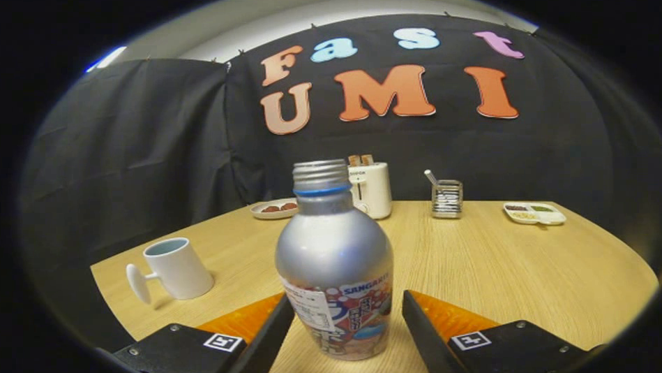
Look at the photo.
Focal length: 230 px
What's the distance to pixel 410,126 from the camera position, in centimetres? Somewhere near 80.5 cm.
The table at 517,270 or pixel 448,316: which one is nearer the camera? Pixel 448,316 is in front.
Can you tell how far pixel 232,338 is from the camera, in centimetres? Roughly 6.9 cm from the viewpoint.
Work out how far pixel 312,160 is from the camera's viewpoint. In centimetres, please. About 100.7 cm from the camera.
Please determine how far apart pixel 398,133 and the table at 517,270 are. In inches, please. That's roughly 28.0 in.
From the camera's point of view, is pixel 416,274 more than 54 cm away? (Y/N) N.
